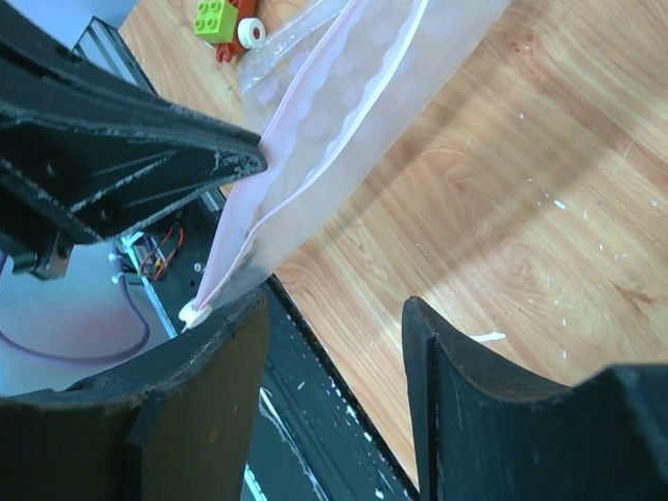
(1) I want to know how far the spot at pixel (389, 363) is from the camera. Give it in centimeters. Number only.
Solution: 34.8
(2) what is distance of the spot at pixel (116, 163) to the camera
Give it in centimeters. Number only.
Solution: 18.0
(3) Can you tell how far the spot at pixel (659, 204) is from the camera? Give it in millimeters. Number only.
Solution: 268
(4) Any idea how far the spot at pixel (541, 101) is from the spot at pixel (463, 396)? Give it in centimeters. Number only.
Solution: 30.3
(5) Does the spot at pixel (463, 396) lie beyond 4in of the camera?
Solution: Nope.
